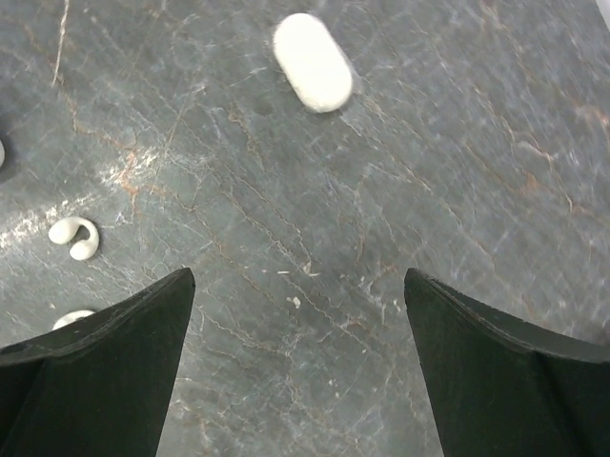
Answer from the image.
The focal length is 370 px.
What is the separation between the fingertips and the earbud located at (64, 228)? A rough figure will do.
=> 6 in
